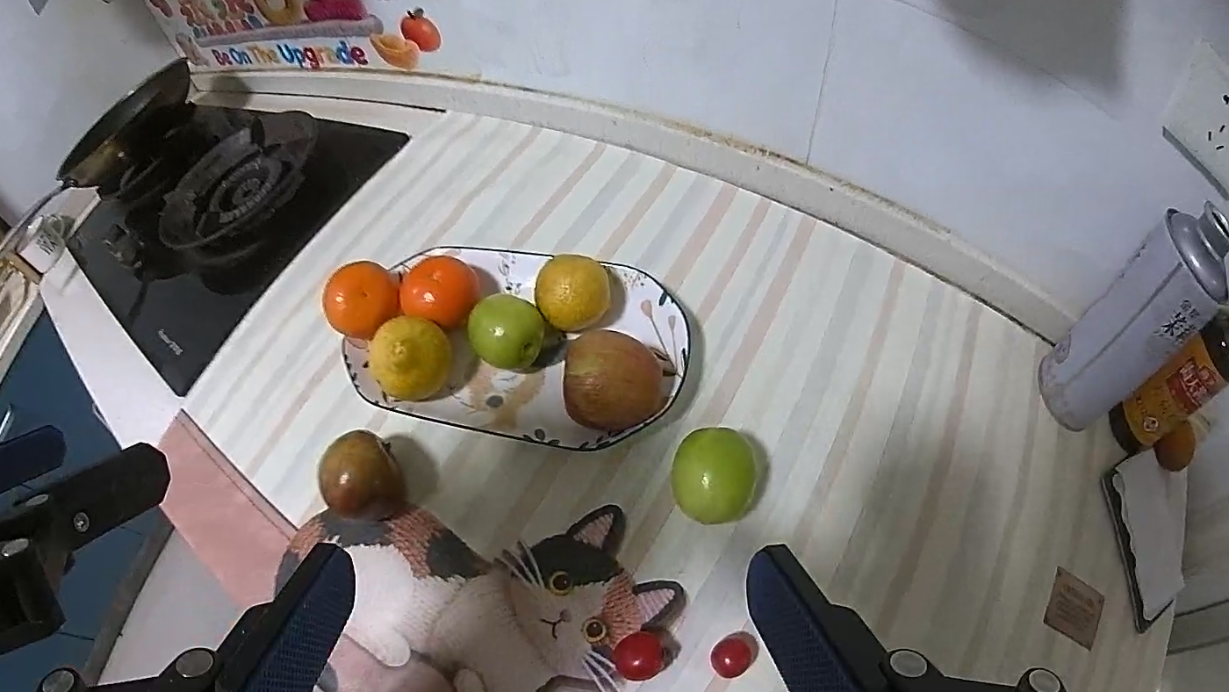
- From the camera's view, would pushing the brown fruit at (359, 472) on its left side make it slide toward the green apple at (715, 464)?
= yes
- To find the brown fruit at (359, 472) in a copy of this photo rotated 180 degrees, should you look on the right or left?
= right
